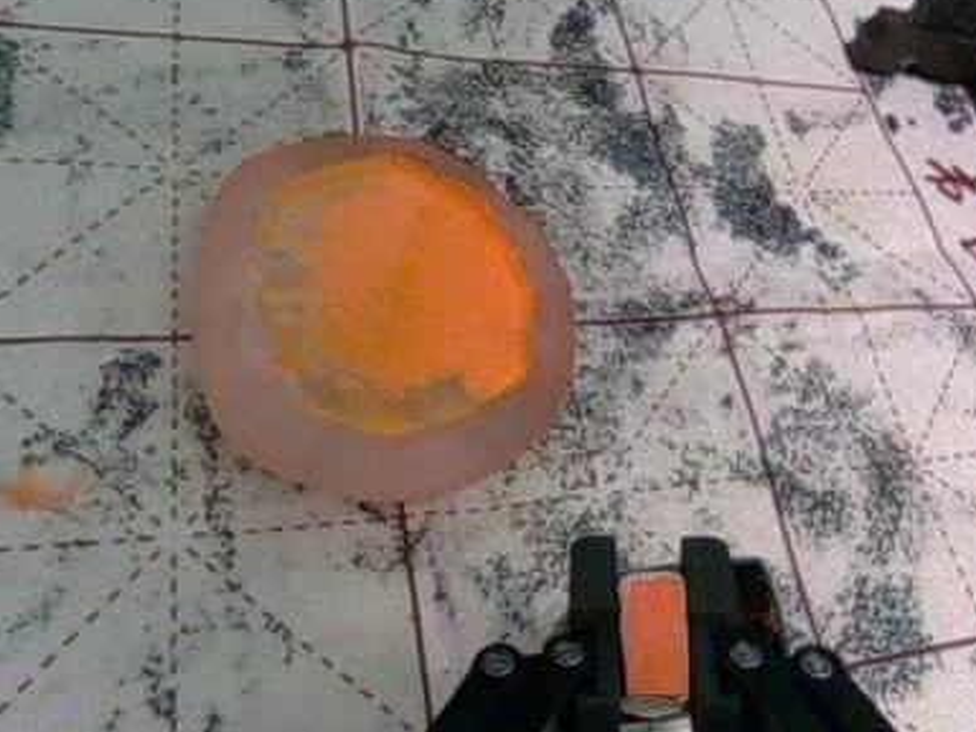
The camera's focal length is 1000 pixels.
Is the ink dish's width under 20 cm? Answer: yes
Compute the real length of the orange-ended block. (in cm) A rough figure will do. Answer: 2 cm
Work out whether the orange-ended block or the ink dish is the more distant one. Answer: the ink dish
